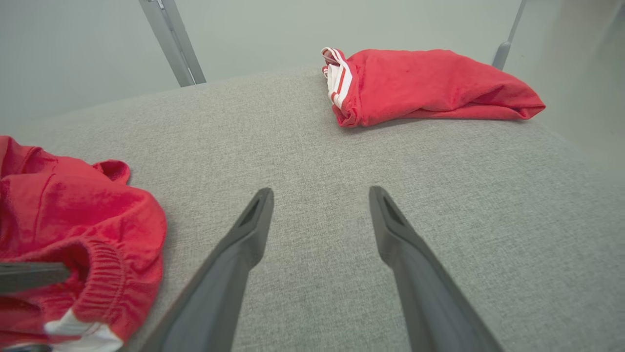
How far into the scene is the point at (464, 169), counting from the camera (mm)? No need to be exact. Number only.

198

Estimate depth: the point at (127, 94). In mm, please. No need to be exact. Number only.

598

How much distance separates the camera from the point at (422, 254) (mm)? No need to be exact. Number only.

73

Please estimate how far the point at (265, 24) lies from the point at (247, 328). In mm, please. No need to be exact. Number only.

632

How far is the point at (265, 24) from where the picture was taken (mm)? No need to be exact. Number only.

569

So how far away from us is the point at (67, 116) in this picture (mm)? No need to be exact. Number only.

339

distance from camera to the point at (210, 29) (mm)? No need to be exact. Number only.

553

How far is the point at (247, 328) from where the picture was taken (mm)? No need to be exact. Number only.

132

